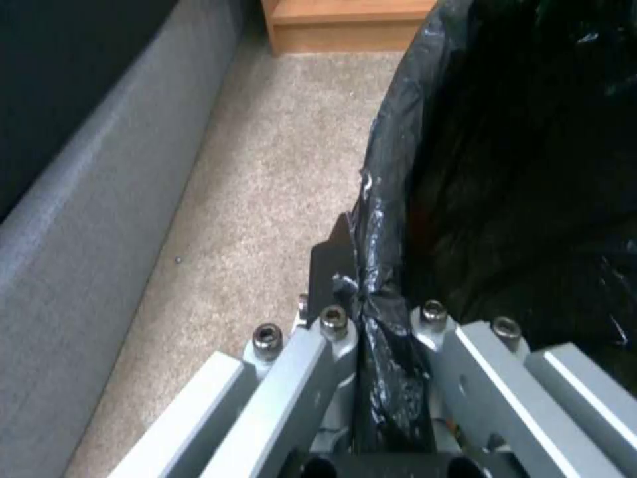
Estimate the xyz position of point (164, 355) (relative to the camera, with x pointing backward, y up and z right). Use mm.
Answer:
(-429, -113, -208)

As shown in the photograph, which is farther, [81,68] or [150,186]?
[150,186]

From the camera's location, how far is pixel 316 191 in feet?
1.702

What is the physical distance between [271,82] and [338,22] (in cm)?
16.4

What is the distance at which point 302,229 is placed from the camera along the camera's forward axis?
1.605 feet

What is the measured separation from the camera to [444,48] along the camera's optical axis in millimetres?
136

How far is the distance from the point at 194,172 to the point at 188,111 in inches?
3.17

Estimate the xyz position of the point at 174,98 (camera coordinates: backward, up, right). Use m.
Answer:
(-0.507, 0.174, -0.229)

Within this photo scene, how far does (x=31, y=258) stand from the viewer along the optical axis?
311 mm

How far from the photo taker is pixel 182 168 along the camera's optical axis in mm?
548

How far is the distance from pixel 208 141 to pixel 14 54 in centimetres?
32.8

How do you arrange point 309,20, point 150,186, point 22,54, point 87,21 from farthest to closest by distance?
point 309,20
point 150,186
point 87,21
point 22,54

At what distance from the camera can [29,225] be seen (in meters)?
0.314

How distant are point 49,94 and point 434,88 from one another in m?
0.388

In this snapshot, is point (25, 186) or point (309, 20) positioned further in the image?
point (309, 20)

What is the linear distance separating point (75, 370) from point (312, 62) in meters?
0.579

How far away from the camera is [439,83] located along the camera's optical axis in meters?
0.136

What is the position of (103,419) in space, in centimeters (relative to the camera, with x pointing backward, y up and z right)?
(-40.4, -16.7, -27.4)

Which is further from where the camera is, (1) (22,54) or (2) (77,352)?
(2) (77,352)

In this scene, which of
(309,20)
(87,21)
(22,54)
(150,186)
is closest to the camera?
(22,54)

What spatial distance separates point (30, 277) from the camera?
0.312 m

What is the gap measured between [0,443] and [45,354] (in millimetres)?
66

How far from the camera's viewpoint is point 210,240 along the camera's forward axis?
505mm
